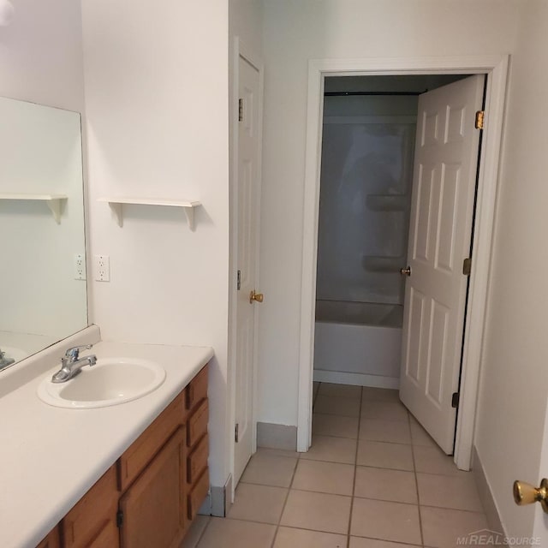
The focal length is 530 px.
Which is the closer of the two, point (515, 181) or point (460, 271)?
point (515, 181)

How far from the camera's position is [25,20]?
6.11 feet

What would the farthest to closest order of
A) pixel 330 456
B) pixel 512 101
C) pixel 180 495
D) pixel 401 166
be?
1. pixel 401 166
2. pixel 330 456
3. pixel 512 101
4. pixel 180 495

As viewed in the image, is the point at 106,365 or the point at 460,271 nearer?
the point at 106,365

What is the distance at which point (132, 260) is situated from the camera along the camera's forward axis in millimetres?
2307

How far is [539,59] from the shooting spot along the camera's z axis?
2.07m

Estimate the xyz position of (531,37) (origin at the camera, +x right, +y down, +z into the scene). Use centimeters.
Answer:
(106, -98, 220)

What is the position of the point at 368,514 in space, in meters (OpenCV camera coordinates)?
(0.43, 1.10, 2.44)

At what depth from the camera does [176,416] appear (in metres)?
1.95

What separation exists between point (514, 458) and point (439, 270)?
3.80 feet

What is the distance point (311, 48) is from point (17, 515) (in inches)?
92.7

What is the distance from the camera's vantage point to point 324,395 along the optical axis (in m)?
3.74

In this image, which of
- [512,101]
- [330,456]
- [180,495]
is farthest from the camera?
[330,456]

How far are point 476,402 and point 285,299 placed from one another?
1134mm

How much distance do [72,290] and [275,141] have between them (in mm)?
1255

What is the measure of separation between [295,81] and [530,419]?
188 cm

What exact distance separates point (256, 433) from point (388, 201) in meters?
2.39

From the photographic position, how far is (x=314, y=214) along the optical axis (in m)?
2.79

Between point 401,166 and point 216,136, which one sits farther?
point 401,166

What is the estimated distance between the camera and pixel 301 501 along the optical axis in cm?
253

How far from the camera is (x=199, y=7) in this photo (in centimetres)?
207

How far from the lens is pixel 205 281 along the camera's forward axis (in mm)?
2256

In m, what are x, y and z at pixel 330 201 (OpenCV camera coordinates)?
(0.49, -0.63, 4.62)
